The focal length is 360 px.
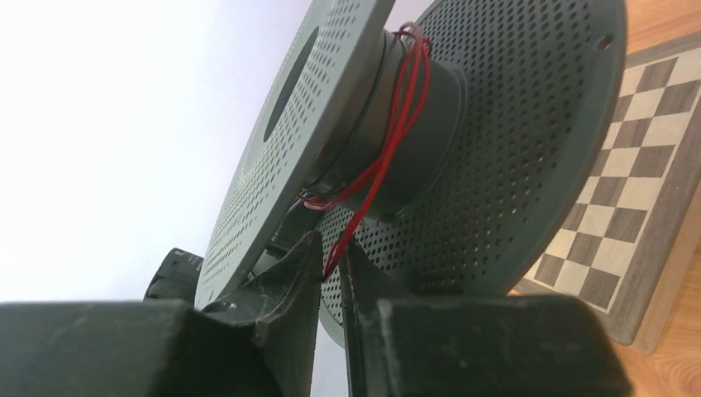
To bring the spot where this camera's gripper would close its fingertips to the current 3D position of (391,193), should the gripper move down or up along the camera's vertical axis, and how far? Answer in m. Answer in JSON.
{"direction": "up", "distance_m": 0.019}

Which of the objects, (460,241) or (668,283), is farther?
(668,283)

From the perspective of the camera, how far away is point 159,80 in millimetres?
588

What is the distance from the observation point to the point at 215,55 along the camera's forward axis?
1.966ft

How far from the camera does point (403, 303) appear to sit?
0.034 metres

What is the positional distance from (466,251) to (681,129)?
0.325 metres

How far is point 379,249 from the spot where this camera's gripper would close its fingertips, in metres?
0.023

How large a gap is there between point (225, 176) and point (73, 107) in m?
0.260

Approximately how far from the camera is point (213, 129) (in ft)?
2.001

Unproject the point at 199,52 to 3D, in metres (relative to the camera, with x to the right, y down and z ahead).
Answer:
(-0.248, -0.243, 0.594)

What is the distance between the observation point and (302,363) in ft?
0.308

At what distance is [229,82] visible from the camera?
0.607 metres

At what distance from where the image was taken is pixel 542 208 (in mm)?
92

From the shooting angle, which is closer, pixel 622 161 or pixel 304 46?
pixel 304 46

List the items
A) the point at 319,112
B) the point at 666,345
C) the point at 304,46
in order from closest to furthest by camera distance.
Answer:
the point at 319,112 → the point at 304,46 → the point at 666,345

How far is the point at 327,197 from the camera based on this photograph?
0.159 m

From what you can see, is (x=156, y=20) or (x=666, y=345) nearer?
(x=666, y=345)

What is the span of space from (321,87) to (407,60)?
0.210 feet

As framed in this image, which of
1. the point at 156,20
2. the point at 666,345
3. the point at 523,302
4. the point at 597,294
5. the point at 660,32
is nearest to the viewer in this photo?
the point at 523,302

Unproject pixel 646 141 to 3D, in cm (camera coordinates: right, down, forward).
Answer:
(27.9, -5.2, 32.7)

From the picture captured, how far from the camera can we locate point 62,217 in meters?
0.585

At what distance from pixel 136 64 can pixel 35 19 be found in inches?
6.02

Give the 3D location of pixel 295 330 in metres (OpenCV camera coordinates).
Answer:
(-0.012, 0.031, 0.082)

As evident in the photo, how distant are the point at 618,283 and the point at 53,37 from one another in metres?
0.808

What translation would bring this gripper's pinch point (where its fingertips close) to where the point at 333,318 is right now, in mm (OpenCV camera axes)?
(0, 38, 13)

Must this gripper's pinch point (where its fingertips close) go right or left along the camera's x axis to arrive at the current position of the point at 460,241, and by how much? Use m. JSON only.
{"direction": "right", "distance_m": 0.042}

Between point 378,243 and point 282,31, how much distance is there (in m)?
0.565
